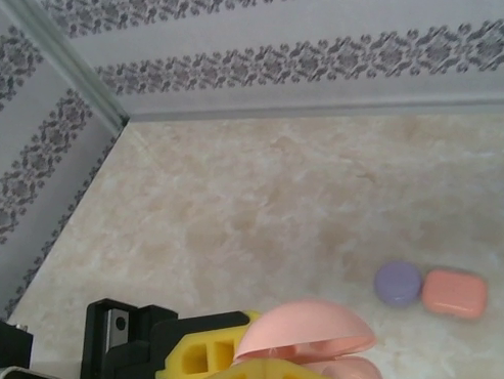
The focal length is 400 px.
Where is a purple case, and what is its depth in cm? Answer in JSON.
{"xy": [399, 284], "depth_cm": 42.7}
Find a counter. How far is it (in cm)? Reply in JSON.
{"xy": [243, 202], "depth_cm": 59.4}
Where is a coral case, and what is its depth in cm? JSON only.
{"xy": [454, 292], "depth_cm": 40.2}
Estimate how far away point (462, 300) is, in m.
0.395
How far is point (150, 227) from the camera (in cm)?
63.3
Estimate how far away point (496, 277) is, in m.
0.415
